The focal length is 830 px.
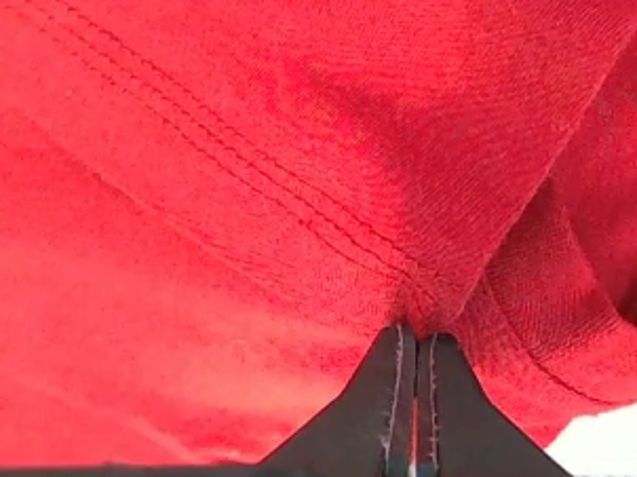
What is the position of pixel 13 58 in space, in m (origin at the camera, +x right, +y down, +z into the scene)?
(-0.057, -0.034, 0.165)

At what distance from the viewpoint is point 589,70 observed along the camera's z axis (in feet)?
0.470

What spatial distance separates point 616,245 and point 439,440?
88mm

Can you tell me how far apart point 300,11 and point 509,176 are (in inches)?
1.90

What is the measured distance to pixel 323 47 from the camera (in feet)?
0.495

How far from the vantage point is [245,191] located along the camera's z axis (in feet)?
0.526

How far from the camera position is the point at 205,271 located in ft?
0.584

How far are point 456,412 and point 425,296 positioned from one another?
59 millimetres

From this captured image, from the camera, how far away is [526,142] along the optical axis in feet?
0.484

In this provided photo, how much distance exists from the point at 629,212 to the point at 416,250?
0.045 m

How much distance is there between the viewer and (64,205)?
0.605ft

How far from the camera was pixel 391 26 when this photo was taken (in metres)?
0.146

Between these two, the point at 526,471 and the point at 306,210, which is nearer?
the point at 526,471

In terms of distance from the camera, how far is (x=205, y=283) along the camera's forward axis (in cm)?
18.0

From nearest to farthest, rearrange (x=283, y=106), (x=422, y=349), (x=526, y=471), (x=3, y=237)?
(x=526, y=471)
(x=422, y=349)
(x=283, y=106)
(x=3, y=237)

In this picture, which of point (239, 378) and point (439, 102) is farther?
point (239, 378)

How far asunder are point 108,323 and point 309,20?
3.49 inches

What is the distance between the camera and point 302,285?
167mm

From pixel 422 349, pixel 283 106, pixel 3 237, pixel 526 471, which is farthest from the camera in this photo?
pixel 3 237

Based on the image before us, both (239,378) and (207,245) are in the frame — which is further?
(239,378)

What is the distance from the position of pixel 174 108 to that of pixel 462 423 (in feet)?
0.296

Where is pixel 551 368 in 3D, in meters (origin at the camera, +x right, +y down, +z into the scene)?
(0.046, 0.026, 0.160)

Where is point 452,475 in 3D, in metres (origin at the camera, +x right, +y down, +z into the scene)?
(0.013, 0.023, 0.079)
